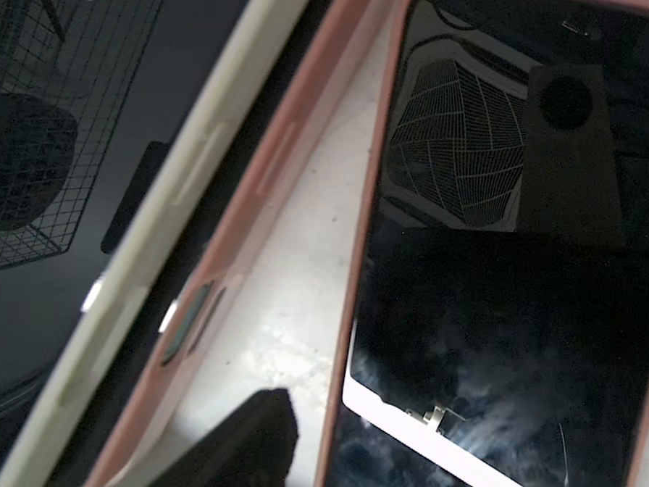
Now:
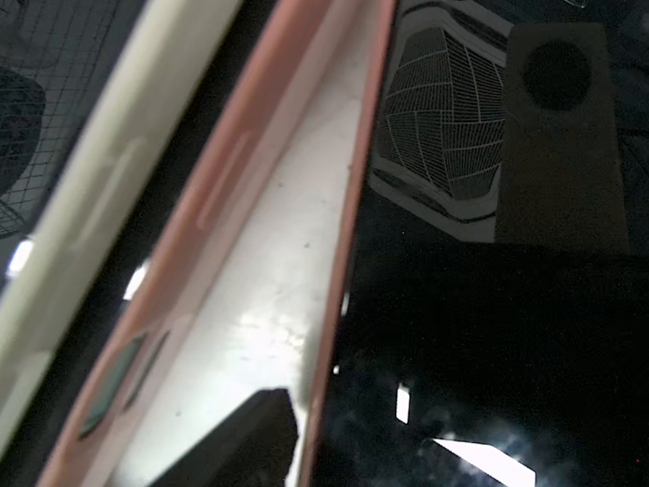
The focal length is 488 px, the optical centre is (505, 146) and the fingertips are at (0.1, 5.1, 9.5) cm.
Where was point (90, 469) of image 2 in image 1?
[165, 395]
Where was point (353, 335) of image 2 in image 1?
[370, 298]
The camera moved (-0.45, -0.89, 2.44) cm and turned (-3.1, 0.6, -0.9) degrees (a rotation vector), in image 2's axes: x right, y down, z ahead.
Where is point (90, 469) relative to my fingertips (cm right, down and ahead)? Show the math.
Same point in image 1: (165, 395)
Lens distortion: small
With the camera's turn undone = (165, 395) rotated by (3.1, -0.6, 0.9) degrees = (162, 359)
Disparity in y = 359 − 469 = -110 px
Pixels from centre = 359 − 146 = 213 px
Depth = (focal length × move down − pixels from centre × move ahead) / disparity = (488 × (-0.89) − 213 × 2.44) / (-110) = (-434.32 − 519.72) / (-110) = -954.04 / (-110) = 8.7 cm
Right of the camera ≈ -7.4 cm
Down from the camera ≈ 5.4 cm
Offset = (right, down, depth) − fingertips = (-7.4, 5.4, 8.7) − (0.1, 5.1, 9.5) = (-7.5, 0.3, -0.8) cm
Between the fingers? no
